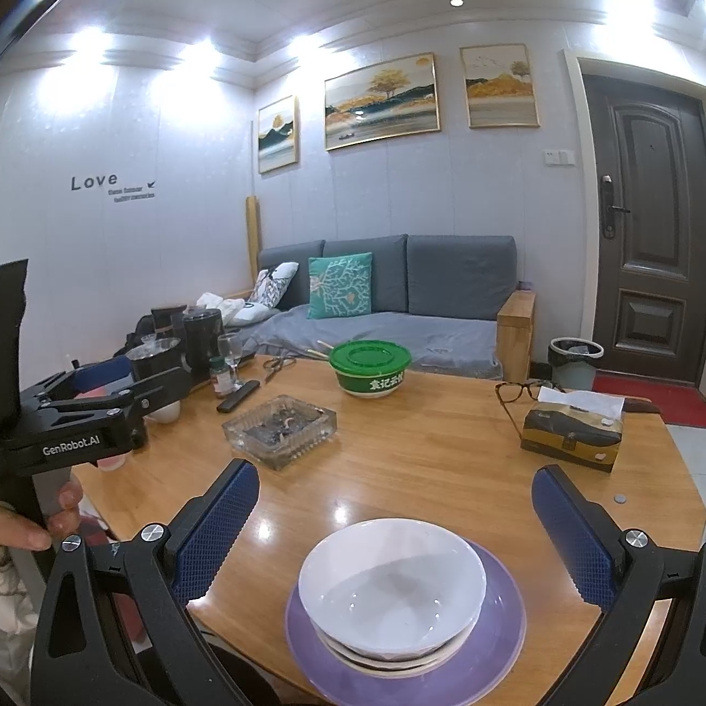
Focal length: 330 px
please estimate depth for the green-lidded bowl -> 65.8 cm
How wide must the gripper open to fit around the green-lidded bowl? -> 14.6 cm
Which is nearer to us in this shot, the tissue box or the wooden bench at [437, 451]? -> The tissue box
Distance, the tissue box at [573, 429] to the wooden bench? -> 20.9 cm
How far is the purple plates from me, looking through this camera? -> 19.3 cm
